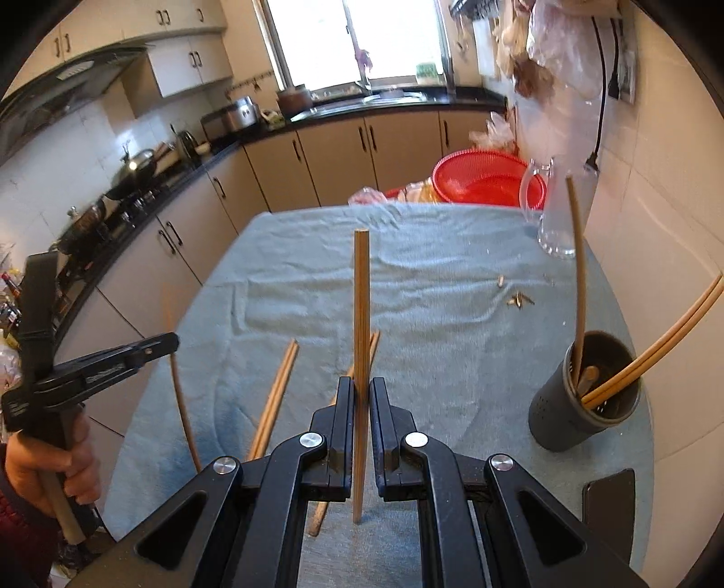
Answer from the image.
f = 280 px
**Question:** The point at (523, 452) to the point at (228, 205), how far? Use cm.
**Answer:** 155.7 centimeters

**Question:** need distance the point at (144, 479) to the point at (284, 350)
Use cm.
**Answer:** 28.0 centimeters

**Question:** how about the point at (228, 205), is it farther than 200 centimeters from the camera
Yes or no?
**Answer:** No

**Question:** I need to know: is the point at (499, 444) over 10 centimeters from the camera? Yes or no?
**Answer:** Yes

